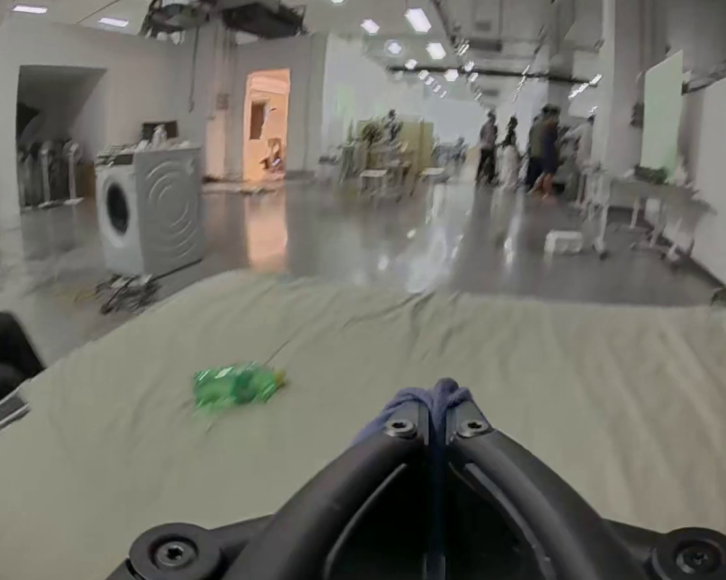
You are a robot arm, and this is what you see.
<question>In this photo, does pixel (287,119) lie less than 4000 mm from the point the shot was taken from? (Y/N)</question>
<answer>N</answer>
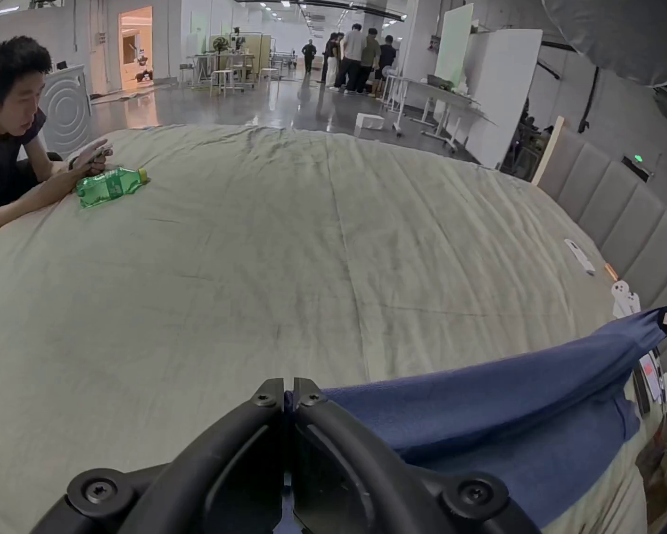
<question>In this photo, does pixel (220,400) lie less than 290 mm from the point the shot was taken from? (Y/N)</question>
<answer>Y</answer>
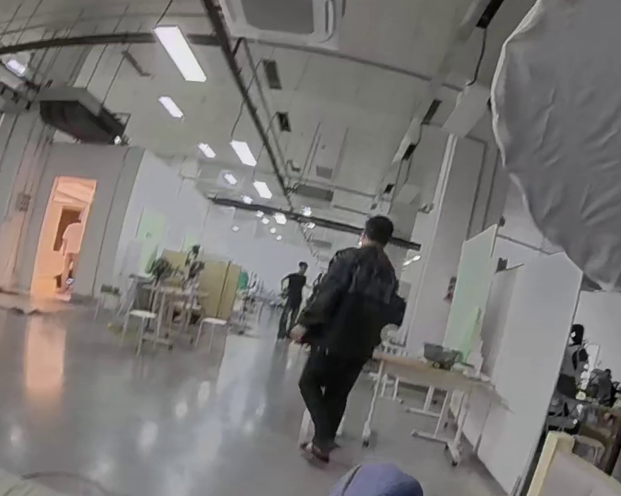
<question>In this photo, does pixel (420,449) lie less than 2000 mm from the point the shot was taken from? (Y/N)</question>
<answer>N</answer>
